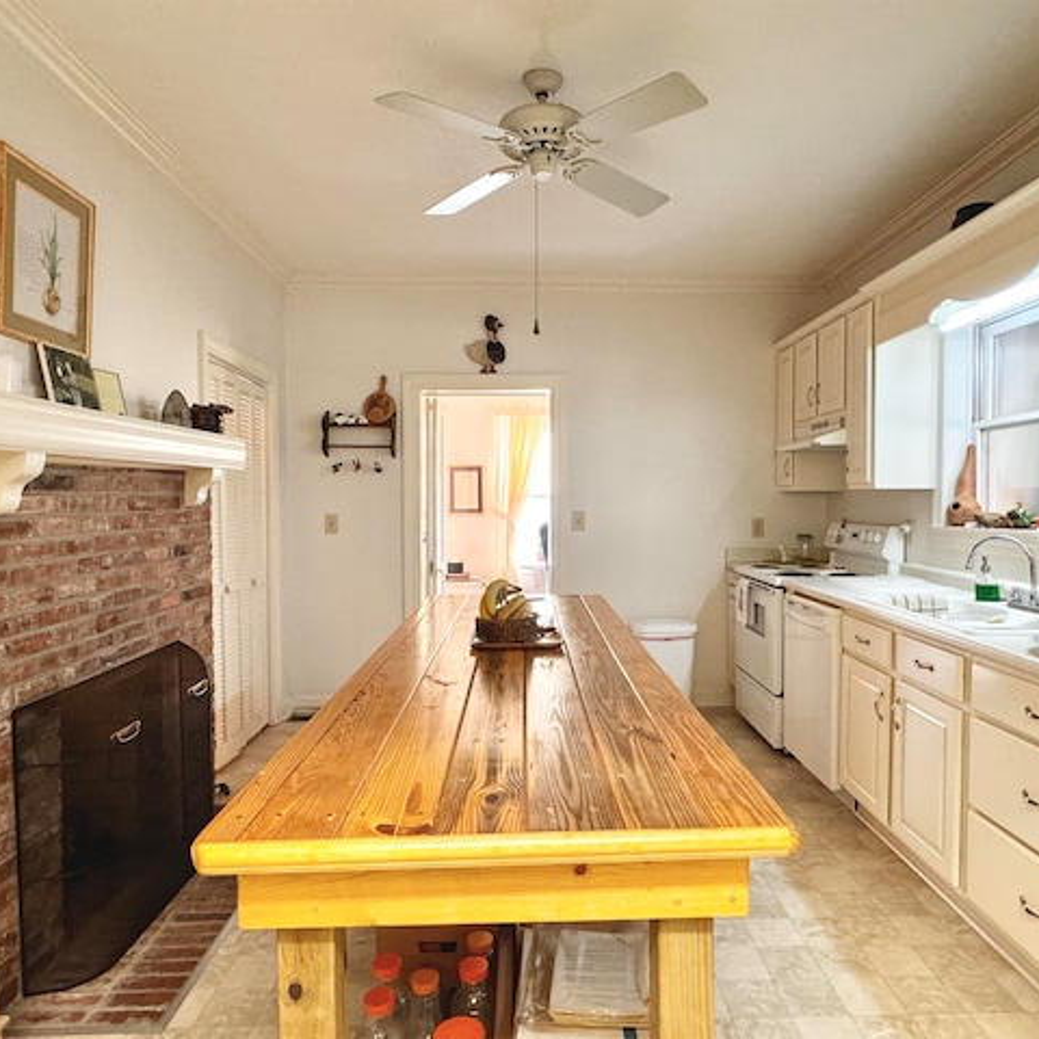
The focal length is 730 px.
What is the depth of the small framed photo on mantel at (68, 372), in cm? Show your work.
Endpoints: (37, 344), (100, 410)
Actual size ≈ 26.2 cm
Size in pixels = √((100 − 37)² + (410 − 344)²) = 91 px
Depth = focal length × actual size / size in pixels = 730 × 26.2 / 91 = 210.2 cm
